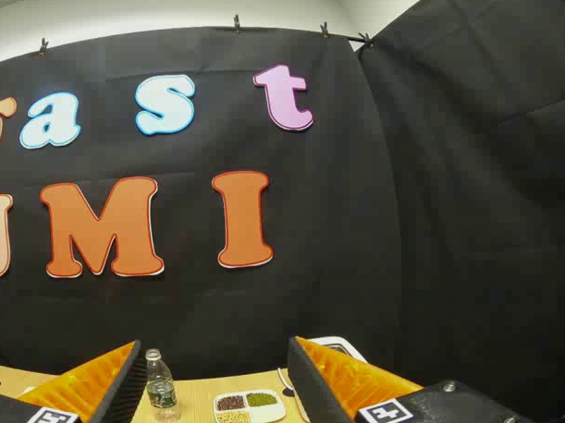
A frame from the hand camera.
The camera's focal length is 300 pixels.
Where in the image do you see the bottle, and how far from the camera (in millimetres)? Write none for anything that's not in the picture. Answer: x=160, y=387, 453 millimeters
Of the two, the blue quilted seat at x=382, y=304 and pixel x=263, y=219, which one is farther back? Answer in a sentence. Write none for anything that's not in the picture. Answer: none
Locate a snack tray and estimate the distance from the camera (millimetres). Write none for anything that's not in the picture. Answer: x=249, y=407, 514 millimeters
